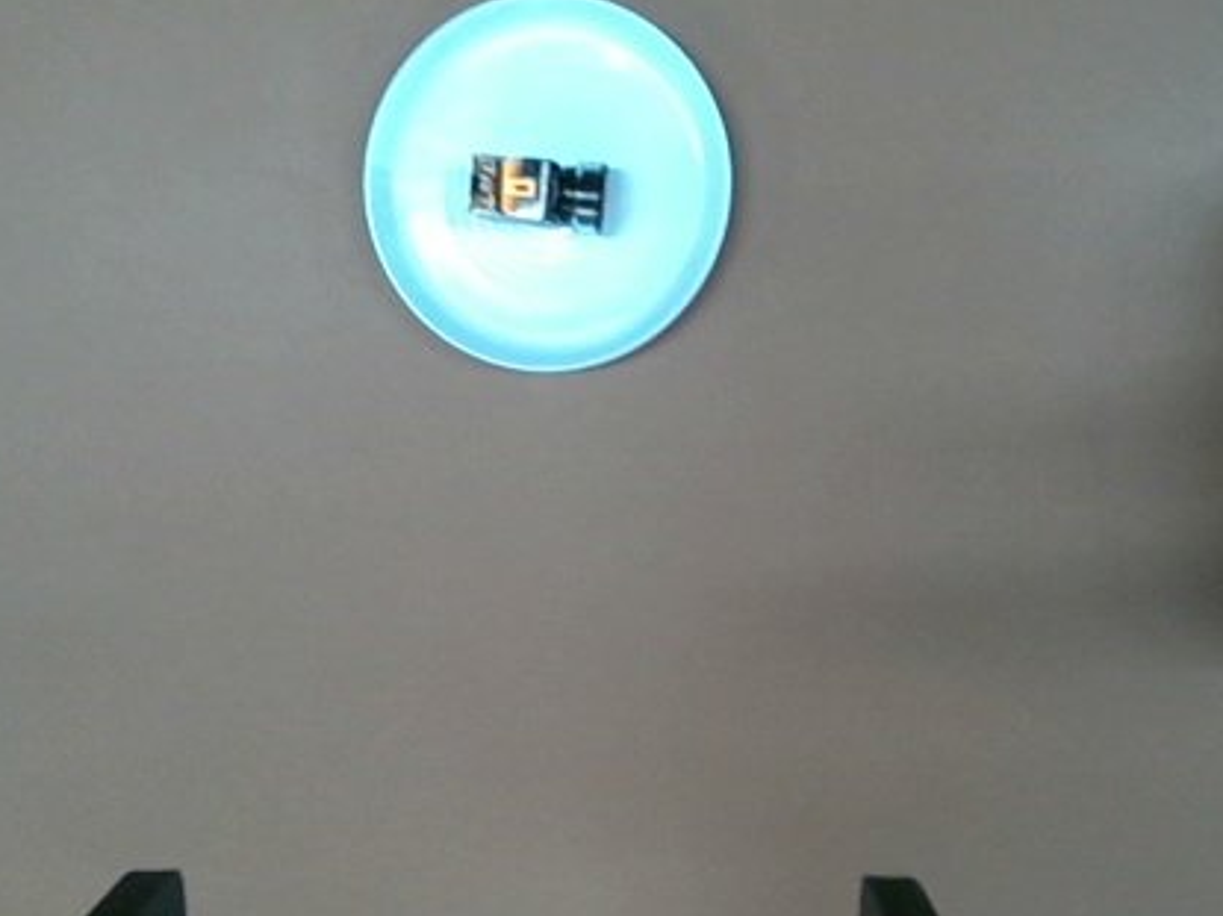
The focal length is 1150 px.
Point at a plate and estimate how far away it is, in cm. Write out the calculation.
Location: (543, 75)
Edge pixels: (363, 181), (729, 181)
Size in the image = 729 − 363 = 366 px
Physical size ≈ 18.4 cm
Distance from the camera = focal length × physical size ÷ size in the image = 1150 × 18.4 ÷ 366 = 57.8 cm
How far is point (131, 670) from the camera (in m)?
0.66
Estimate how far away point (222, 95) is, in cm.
59.7
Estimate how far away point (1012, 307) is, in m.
0.58
